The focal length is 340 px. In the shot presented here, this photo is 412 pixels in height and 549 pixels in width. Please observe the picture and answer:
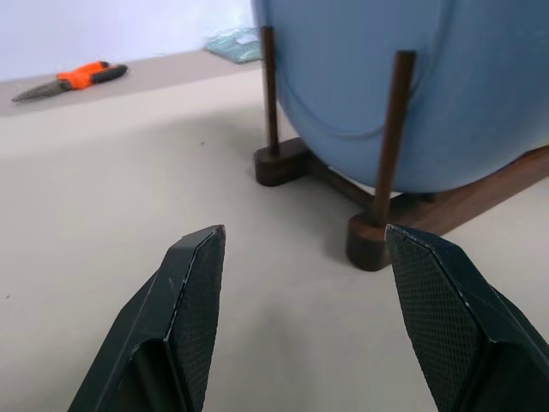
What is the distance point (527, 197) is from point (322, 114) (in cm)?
14.1

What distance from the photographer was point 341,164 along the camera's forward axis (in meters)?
0.176

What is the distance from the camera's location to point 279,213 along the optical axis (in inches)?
7.79

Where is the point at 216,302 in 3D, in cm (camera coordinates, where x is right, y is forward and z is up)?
(-1.5, 9.0, -2.5)

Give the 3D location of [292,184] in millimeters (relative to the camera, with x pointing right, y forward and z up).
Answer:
(12, 226, 15)

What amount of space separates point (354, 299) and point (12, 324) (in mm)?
138

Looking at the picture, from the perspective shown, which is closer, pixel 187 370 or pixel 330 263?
pixel 187 370

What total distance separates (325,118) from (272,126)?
52 mm

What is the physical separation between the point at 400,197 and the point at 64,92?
448 millimetres

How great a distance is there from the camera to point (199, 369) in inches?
2.82

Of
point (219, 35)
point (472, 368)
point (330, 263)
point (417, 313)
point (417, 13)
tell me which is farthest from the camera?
point (219, 35)

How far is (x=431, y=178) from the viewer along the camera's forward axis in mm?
145

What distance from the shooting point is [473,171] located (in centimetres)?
13.8

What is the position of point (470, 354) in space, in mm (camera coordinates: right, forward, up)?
(36, 61, -27)

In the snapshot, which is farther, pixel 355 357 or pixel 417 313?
pixel 355 357

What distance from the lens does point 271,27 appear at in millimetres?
187

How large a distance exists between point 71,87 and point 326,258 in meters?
0.440

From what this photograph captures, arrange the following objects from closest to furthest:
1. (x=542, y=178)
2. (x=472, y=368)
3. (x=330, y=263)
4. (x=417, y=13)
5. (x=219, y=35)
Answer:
(x=472, y=368)
(x=417, y=13)
(x=330, y=263)
(x=542, y=178)
(x=219, y=35)

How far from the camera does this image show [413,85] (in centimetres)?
12.2

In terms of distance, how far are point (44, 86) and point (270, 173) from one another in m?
0.369

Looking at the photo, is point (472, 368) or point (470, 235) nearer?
point (472, 368)

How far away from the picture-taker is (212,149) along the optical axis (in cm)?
26.8

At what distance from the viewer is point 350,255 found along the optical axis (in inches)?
6.44
